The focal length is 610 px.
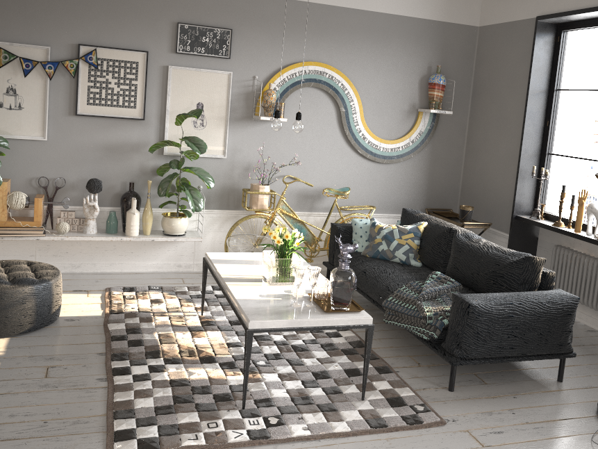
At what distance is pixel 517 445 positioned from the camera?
3.26 metres

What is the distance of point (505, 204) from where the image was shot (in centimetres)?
590

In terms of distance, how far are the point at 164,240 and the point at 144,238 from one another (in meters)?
0.17

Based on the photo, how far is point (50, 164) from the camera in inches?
210

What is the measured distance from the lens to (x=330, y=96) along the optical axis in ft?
19.6

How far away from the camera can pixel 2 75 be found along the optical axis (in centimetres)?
505

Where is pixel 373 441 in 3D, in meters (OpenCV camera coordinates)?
(0.38, 1.09, 3.19)

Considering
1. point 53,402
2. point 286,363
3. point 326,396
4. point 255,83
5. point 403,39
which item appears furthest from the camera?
point 403,39

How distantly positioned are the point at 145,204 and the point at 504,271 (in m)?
3.20

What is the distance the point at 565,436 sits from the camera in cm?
339

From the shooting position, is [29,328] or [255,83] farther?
[255,83]

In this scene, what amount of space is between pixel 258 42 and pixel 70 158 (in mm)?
1983

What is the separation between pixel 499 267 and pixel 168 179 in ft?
9.43

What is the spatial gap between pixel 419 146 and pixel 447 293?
250cm

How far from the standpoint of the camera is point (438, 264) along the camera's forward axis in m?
4.97

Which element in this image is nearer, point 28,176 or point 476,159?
point 28,176

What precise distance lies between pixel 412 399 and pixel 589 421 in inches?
39.7

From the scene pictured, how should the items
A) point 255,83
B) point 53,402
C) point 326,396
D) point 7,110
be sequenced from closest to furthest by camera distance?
1. point 53,402
2. point 326,396
3. point 7,110
4. point 255,83

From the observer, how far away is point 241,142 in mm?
5790

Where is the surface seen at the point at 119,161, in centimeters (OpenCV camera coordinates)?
(-161, -56, 549)

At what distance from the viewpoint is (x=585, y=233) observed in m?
5.08

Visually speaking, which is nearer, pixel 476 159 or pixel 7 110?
pixel 7 110

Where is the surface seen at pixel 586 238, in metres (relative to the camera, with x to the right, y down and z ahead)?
(2.31, 0.11, 4.91)
